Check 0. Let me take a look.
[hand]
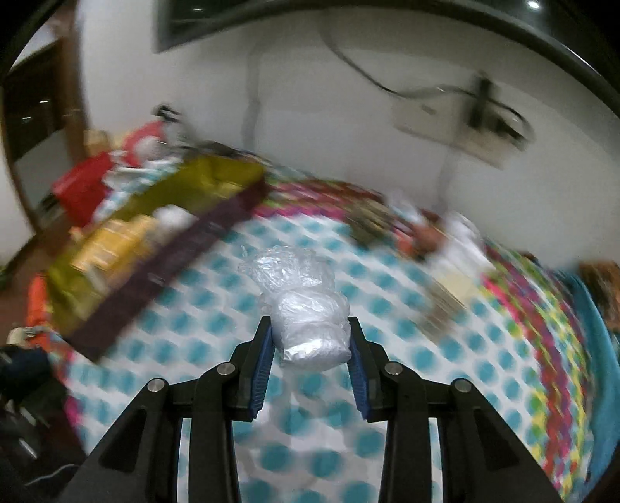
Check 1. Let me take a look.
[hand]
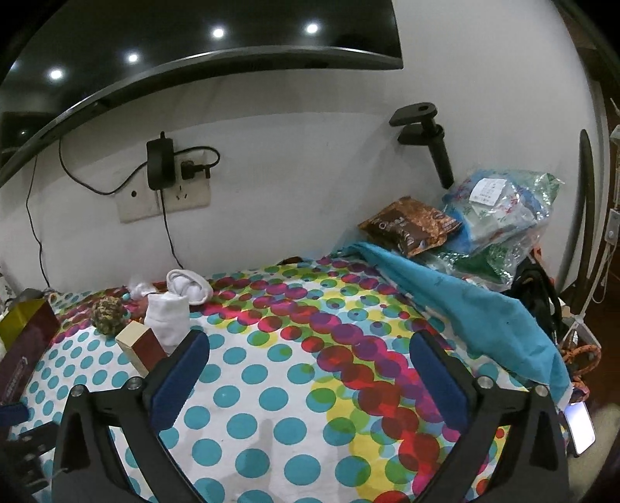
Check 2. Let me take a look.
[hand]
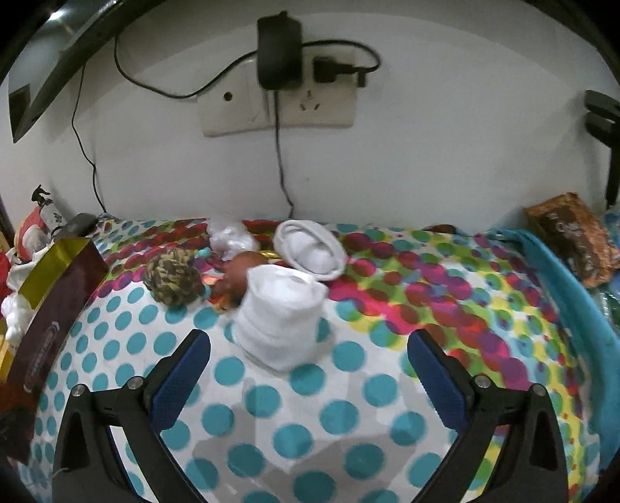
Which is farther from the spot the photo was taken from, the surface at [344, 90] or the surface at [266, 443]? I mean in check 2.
surface at [344, 90]
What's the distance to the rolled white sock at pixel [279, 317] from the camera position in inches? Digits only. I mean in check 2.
4.7
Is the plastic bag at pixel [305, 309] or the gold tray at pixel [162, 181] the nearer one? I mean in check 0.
plastic bag
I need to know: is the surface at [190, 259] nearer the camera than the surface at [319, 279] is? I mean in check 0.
no
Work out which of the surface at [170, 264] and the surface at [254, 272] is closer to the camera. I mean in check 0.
surface at [254, 272]
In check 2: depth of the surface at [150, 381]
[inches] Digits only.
2.5
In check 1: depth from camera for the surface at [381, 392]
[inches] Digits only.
6.6
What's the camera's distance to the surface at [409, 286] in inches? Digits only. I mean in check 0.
9.3
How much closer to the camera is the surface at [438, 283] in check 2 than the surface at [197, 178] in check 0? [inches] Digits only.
6.7
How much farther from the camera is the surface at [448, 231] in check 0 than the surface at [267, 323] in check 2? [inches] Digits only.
5.2
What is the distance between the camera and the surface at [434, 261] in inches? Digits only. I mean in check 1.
11.1
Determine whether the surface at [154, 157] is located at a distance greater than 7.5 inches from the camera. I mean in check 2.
yes
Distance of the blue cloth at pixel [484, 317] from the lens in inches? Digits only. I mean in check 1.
6.8
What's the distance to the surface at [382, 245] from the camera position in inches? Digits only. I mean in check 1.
13.6
